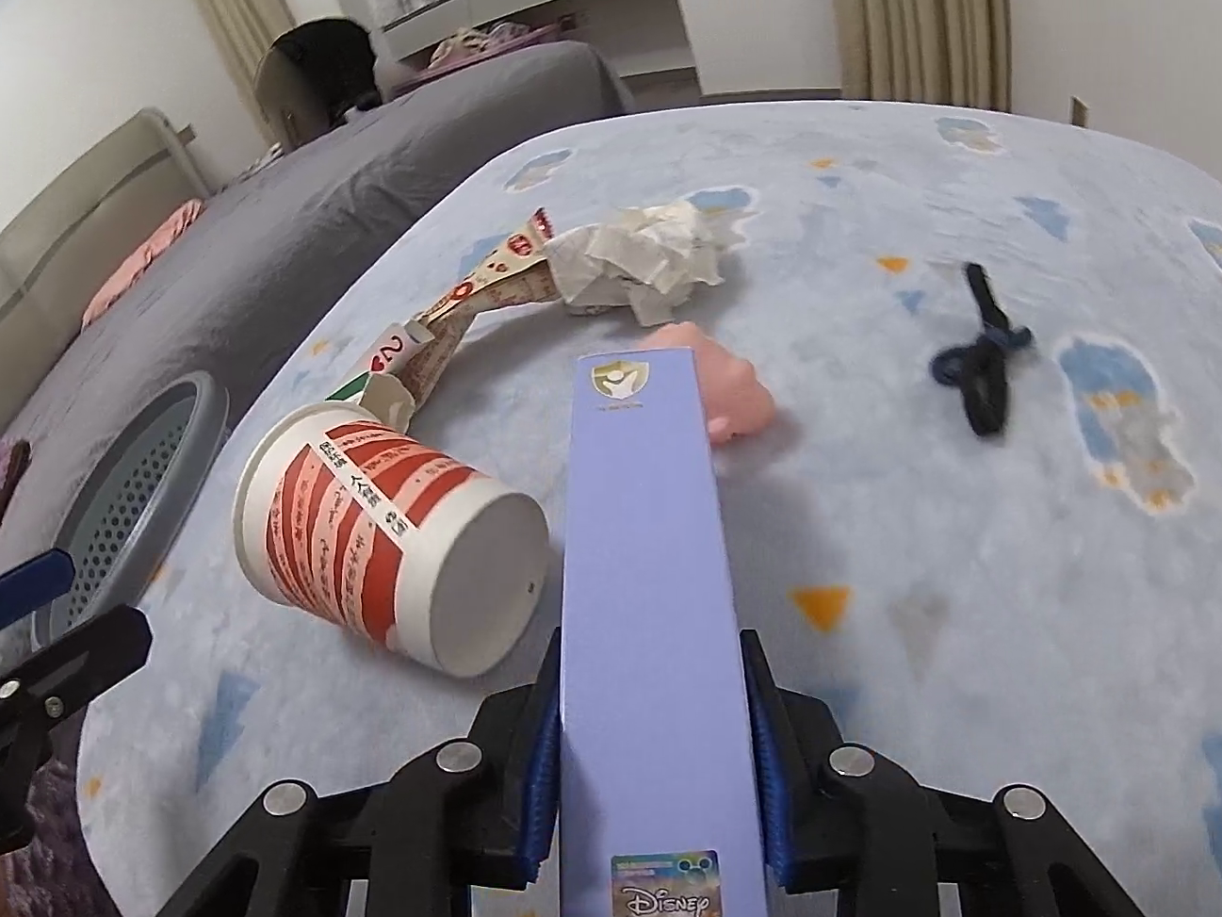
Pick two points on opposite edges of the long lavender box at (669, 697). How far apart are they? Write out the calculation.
Real size ≈ 3.1 cm
Opposite edges: (561, 705), (744, 693)
Apparent size = sqrt((744 - 561)^2 + (705 - 693)^2) = 183 px
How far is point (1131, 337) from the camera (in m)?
0.18
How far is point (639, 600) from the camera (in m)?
0.10
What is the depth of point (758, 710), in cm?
9.3
